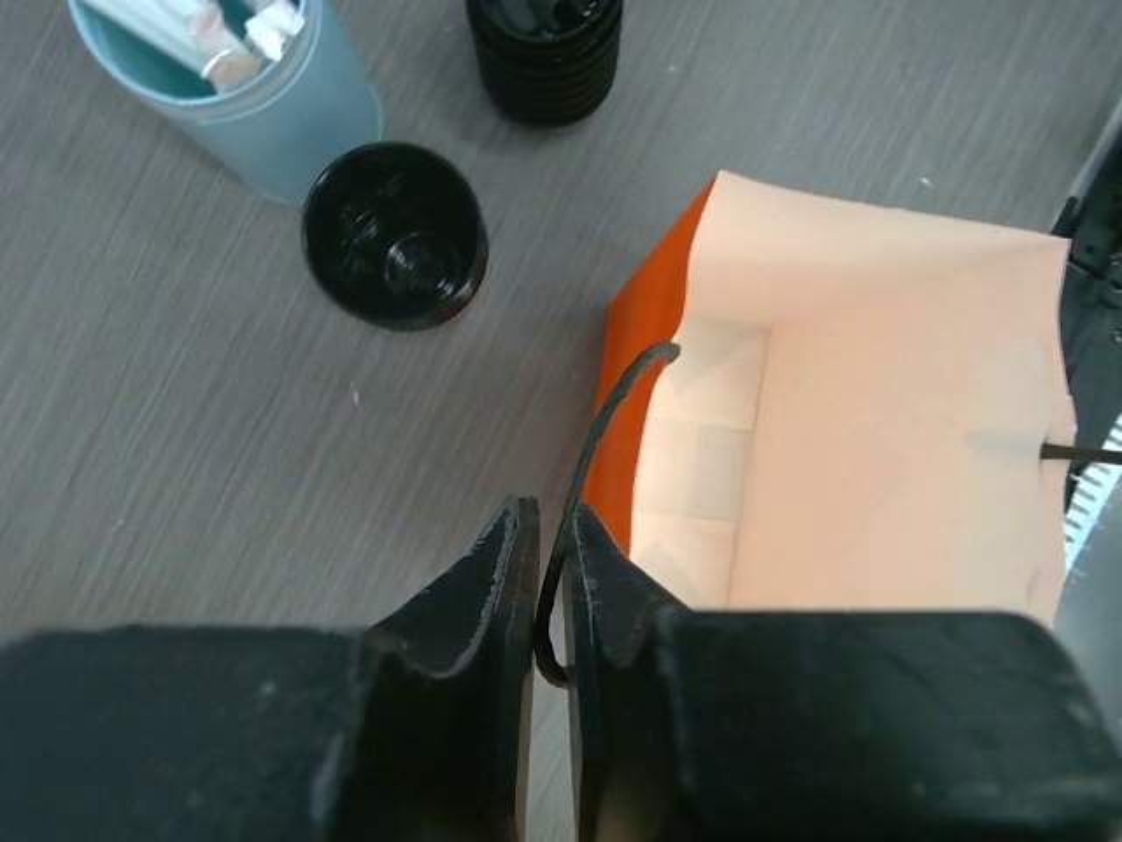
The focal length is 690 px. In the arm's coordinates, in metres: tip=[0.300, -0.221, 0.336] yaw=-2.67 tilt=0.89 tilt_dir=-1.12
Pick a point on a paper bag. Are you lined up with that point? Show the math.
Paper bag: pixel (835, 446)
Spot straight below the gripper: (540, 456)
Gap right in the image ~ 0.149 m
Gap up in the image ~ 0.009 m
Image right, in the arm's axes = (cos(yaw), sin(yaw)) = (cos(-2.67), sin(-2.67)) = (-0.891, -0.454)
Image up, in the arm's axes = (-sin(yaw), cos(yaw)) = (0.454, -0.891)
Move = gap right * image right + gap up * image up = 0.149 * (-0.891, -0.454) + 0.009 * (0.454, -0.891) = (-0.129, -0.076) m
New position = tip + move = (0.300, -0.221) + (-0.129, -0.076) = (0.171, -0.297) m
Distance to move = sqrt((-0.129)**2 + (-0.076)**2) = 0.150 m
Lined up (within 0.02 m)? 0.150 >= 0.02, so no
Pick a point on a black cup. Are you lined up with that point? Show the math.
Black cup: pixel (395, 235)
Spot straight below the gripper: (540, 456)
Gap right in the image ~ -0.086 m
Gap up in the image ~ 0.133 m
Image right, in the arm's axes = (cos(yaw), sin(yaw)) = (cos(-2.67), sin(-2.67)) = (-0.891, -0.454)
Image up, in the arm's axes = (-sin(yaw), cos(yaw)) = (0.454, -0.891)
Move = gap right * image right + gap up * image up = -0.086 * (-0.891, -0.454) + 0.133 * (0.454, -0.891) = (0.137, -0.079) m
New position = tip + move = (0.300, -0.221) + (0.137, -0.079) = (0.437, -0.300) m
Distance to move = sqrt(0.137**2 + (-0.079)**2) = 0.158 m
Lined up (within 0.02 m)? 0.158 >= 0.02, so no
